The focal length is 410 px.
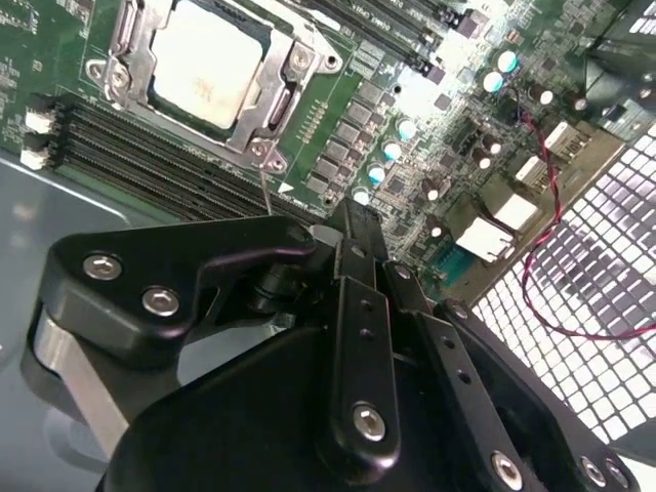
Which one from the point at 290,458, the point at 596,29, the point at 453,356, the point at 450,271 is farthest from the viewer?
the point at 450,271

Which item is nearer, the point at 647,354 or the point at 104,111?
the point at 647,354

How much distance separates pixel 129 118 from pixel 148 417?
0.602 feet

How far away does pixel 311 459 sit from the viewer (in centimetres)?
6.1

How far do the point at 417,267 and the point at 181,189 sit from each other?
0.14 metres

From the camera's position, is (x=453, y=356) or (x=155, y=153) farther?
(x=155, y=153)

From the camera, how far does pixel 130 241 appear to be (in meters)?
0.08

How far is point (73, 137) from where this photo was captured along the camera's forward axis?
0.665 feet

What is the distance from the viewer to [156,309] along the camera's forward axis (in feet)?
0.22

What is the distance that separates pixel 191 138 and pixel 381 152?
0.316 ft

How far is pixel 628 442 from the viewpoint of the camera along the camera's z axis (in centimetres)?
11.6

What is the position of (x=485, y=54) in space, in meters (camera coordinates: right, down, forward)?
(0.071, -0.084, 0.179)

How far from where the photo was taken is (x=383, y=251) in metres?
0.14

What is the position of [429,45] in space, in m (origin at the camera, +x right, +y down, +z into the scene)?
(0.043, -0.083, 0.169)

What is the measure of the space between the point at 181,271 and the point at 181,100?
0.14 meters

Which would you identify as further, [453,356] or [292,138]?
[292,138]

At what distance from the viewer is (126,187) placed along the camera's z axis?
21.8cm

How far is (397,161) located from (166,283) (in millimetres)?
156

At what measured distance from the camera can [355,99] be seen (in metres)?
0.19

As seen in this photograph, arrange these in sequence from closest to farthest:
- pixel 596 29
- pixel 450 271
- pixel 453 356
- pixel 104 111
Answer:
pixel 453 356 → pixel 596 29 → pixel 104 111 → pixel 450 271

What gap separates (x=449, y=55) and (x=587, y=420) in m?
0.14

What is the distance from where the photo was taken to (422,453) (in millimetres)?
70

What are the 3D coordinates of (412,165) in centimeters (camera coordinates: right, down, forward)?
(4.4, -4.0, 20.8)
